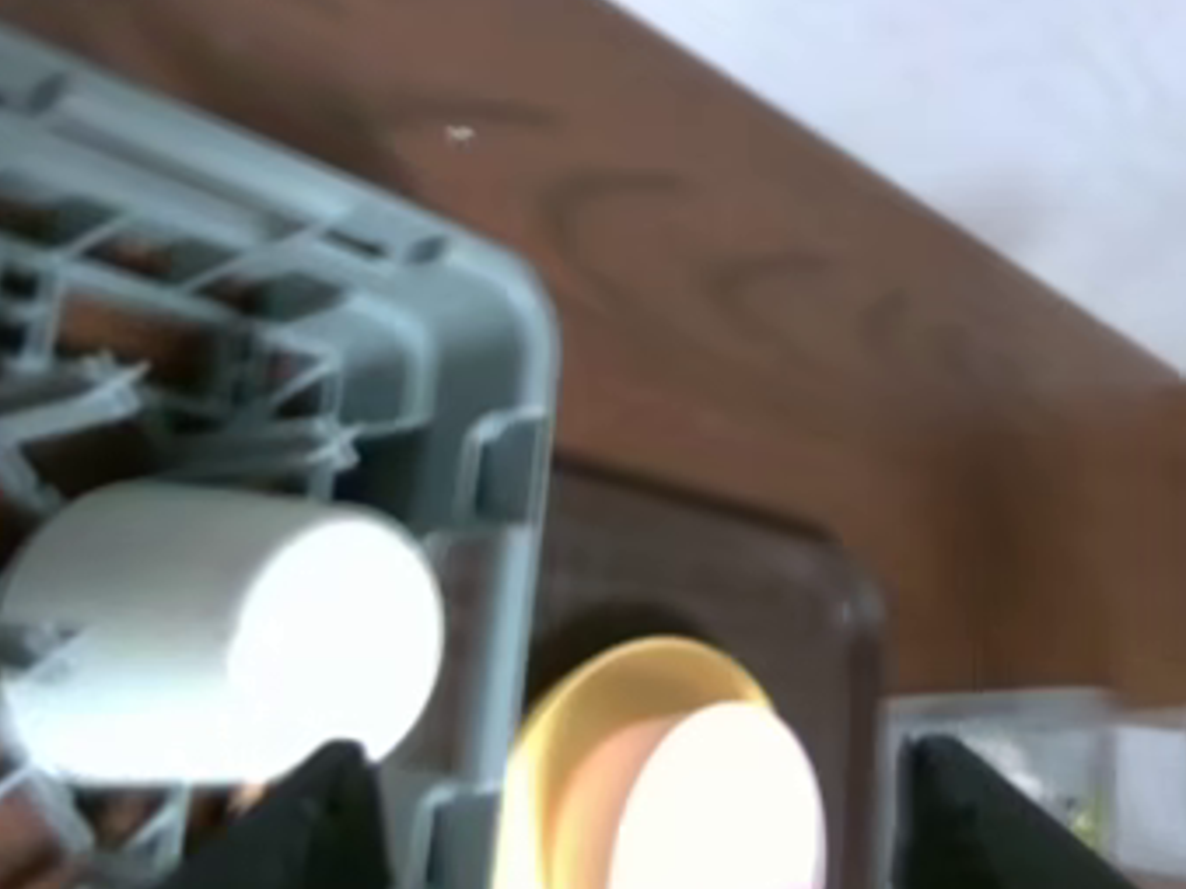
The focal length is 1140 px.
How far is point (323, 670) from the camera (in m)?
0.239
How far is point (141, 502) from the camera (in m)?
0.271
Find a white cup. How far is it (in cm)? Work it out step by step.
Pixel: (243, 603)
Endpoints: (61, 633), (442, 633)
Apparent size = 442 - 61 = 381 px
Actual size ≈ 8.2 cm
Distance = focal length · actual size / apparent size = 1140 · 8.2 / 381 = 24.5 cm
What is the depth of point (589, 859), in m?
0.412
